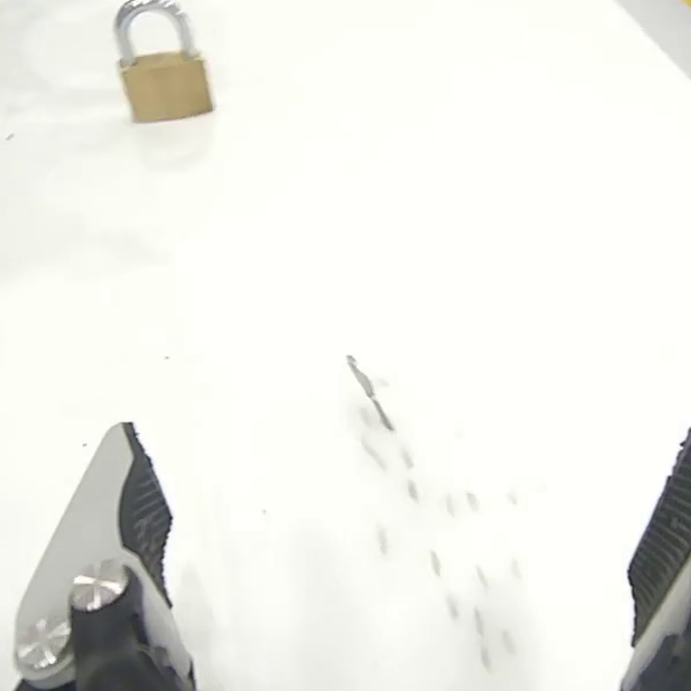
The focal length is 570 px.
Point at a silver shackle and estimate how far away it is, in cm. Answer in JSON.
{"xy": [186, 37], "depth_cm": 29.5}
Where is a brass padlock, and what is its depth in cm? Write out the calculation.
Position in the image: (165, 85)
Edges: (119, 66), (194, 49)
Span in the image = sqrt((194 - 119)^2 + (66 - 49)^2) = 77 px
Real span: about 4.0 cm
Depth = focal length * real span / span in the image = 570 * 4.0 / 77 = 29.6 cm
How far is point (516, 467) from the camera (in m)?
0.226
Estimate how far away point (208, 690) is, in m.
0.185
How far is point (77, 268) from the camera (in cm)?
26.4
